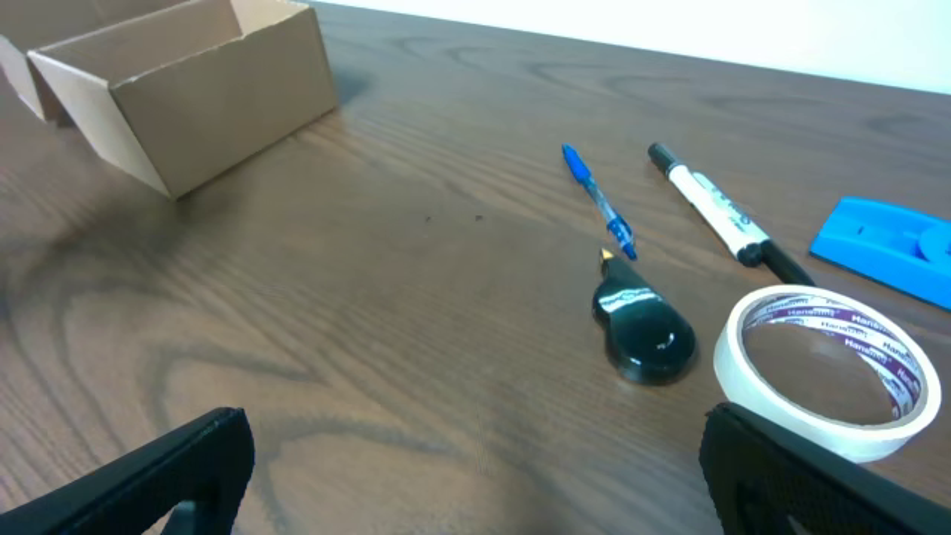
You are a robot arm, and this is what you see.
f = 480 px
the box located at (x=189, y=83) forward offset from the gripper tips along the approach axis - 31.9 centimeters
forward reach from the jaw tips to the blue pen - 23.9 centimeters
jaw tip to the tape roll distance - 25.4 centimeters
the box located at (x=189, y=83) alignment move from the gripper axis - left: 21.9 centimeters / up: 4.6 centimeters
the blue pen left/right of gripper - right
